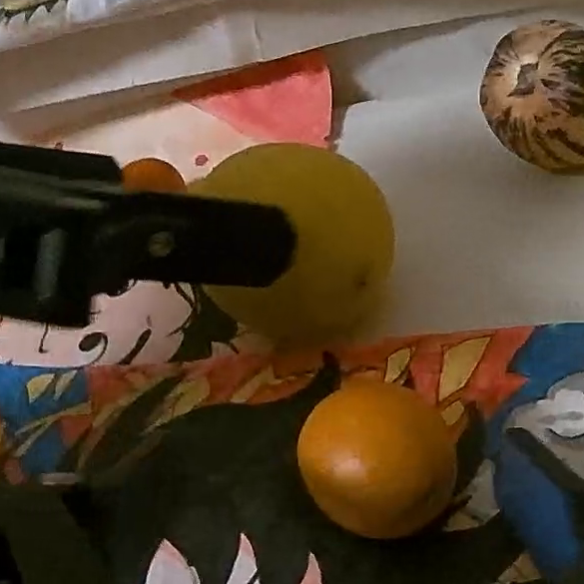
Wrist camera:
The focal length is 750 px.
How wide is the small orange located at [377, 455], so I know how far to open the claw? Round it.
0.03 m
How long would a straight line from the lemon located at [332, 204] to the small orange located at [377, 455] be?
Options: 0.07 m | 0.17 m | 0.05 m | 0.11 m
0.07 m
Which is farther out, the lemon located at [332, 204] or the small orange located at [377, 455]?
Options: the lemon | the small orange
the lemon
